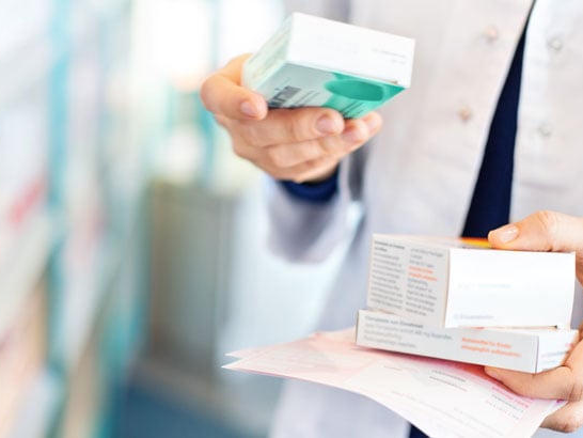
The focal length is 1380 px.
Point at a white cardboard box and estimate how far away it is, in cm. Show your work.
Position in the image: (467, 342)
Endpoints: (356, 331), (567, 353)
Size in the image = sqrt((567 - 356)**2 + (353 - 331)**2) = 212 px
Physical size ~ 12.5 cm
Distance from the camera = focal length * physical size / size in the image = 1380 * 12.5 / 212 = 81.4 cm
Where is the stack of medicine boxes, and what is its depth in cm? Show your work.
Position in the image: (468, 303)
Endpoints: (367, 291), (570, 316)
Size in the image = sqrt((570 - 367)**2 + (316 - 291)**2) = 205 px
Physical size ~ 12.0 cm
Distance from the camera = focal length * physical size / size in the image = 1380 * 12.0 / 205 = 80.8 cm
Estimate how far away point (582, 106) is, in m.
0.91
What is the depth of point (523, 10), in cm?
91.6
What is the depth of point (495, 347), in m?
0.81
